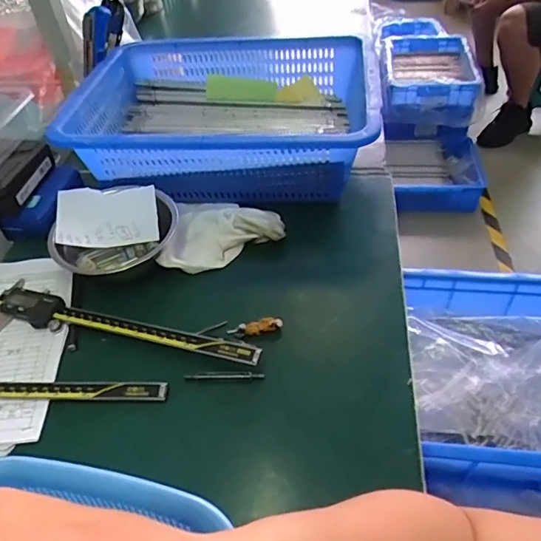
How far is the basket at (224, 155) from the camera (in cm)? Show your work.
Edges: (48, 126), (381, 120)
True size ~ 40.9 cm
Size in pixels = sqrt((381 - 48)**2 + (126 - 120)**2) = 333 px
Focal length ~ 490 px
Depth = focal length * true size / size in pixels = 490 * 40.9 / 333 = 60.2 cm
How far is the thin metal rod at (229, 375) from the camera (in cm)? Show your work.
Edges: (183, 377), (264, 375)
True size ~ 7.0 cm
Size in pixels = sqrt((264 - 183)**2 + (377 - 375)**2) = 81 px
Depth = focal length * true size / size in pixels = 490 * 7.0 / 81 = 42.3 cm
